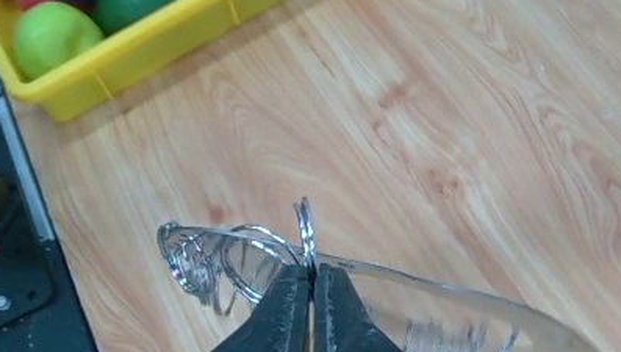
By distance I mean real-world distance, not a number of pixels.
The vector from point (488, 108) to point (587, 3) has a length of 13.4cm.
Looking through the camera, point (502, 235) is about 46.6cm away.
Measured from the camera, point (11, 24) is 58.4cm away.
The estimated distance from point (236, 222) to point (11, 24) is 27.7cm.
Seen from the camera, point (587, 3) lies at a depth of 55.8cm.
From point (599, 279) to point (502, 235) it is 6.9cm.
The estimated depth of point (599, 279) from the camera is 44.3cm.
